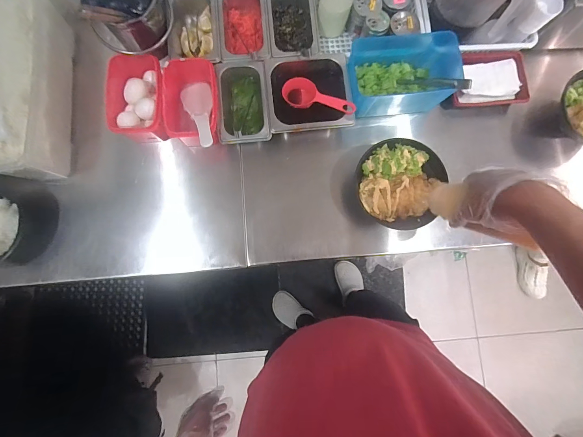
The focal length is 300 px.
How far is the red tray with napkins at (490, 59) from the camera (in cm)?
68.9
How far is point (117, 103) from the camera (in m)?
0.591
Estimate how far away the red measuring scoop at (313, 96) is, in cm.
63.8
